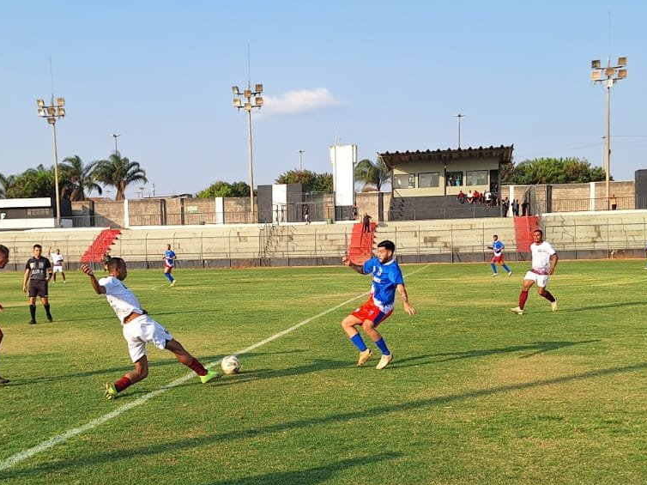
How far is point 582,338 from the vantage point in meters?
15.5

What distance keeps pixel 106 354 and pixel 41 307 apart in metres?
10.4

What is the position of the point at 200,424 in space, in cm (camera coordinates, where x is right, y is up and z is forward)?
(-135, -199, 889)

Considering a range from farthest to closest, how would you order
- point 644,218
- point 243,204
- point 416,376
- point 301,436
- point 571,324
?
point 243,204 > point 644,218 > point 571,324 > point 416,376 > point 301,436

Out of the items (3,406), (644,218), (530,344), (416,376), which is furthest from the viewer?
(644,218)

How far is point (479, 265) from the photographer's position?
4449 cm

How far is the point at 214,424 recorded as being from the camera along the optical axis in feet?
29.2

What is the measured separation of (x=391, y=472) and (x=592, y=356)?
24.0 ft

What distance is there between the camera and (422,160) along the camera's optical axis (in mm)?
66100

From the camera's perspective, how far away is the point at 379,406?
9.82m

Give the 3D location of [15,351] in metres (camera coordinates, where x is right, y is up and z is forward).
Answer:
(-5.70, -2.01, 14.88)

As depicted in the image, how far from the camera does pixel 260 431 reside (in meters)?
8.57

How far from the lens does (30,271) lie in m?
16.9

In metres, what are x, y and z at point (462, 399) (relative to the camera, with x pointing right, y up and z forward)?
(1.68, -1.92, 10.20)

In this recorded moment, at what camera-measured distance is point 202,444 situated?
801 centimetres

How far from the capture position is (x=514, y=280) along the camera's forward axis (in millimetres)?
32596

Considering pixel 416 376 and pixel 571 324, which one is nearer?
pixel 416 376

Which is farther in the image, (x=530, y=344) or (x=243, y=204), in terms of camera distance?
(x=243, y=204)

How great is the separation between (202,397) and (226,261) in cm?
4151

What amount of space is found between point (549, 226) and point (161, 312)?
1339 inches

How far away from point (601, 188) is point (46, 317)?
1800 inches

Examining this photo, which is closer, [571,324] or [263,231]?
[571,324]

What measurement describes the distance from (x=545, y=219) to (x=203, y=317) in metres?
35.3
